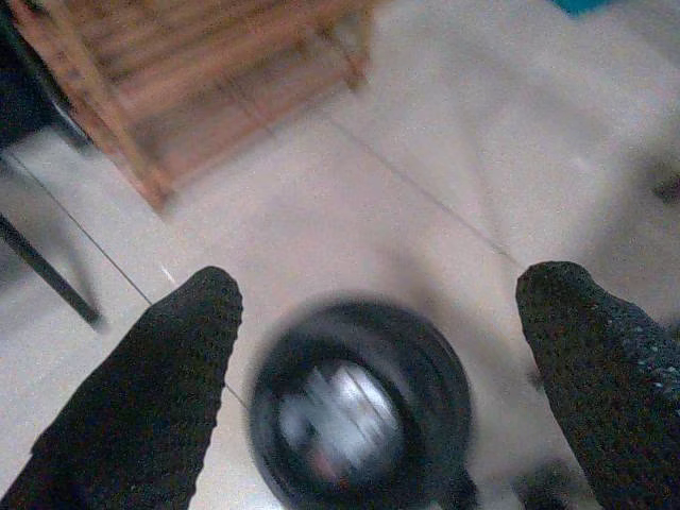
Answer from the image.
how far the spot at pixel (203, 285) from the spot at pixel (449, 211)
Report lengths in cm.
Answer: 84.0 cm
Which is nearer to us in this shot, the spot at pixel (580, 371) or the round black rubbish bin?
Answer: the spot at pixel (580, 371)
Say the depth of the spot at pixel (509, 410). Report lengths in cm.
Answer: 72.7 cm
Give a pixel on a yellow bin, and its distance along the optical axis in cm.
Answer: not in this picture
